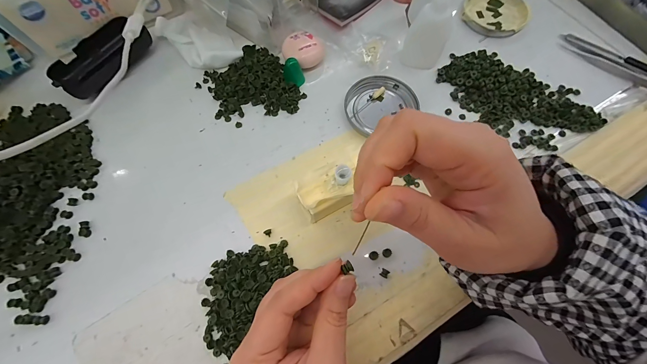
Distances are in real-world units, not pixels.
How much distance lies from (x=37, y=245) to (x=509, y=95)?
1.601 ft

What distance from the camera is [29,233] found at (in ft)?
0.812

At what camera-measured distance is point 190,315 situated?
0.230m

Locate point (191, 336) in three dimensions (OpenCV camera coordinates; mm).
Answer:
(-108, 127, 224)

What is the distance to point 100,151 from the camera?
28.8 centimetres

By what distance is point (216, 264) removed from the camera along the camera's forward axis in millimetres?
242

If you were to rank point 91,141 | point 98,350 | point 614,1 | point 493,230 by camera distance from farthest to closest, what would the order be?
1. point 614,1
2. point 91,141
3. point 98,350
4. point 493,230

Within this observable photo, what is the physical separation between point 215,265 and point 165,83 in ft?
0.734

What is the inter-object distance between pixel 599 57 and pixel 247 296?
1.544 feet

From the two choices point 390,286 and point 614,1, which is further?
point 614,1

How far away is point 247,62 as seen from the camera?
313 mm

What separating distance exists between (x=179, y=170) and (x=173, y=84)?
11.3 centimetres

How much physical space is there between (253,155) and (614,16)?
480 mm

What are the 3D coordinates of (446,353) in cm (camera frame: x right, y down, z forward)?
(13.7, 19.1, 30.4)

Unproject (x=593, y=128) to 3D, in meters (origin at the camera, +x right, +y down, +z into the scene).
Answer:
(0.285, -0.057, 0.289)

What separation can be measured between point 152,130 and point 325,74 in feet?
0.661

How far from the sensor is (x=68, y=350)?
22.2 cm

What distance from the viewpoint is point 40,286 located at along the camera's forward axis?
234 mm

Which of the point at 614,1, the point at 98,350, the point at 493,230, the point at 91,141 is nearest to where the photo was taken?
the point at 493,230

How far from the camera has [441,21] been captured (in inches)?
11.03

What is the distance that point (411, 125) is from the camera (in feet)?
0.375

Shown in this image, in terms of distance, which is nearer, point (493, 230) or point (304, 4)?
point (493, 230)

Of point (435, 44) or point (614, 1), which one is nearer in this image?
point (435, 44)
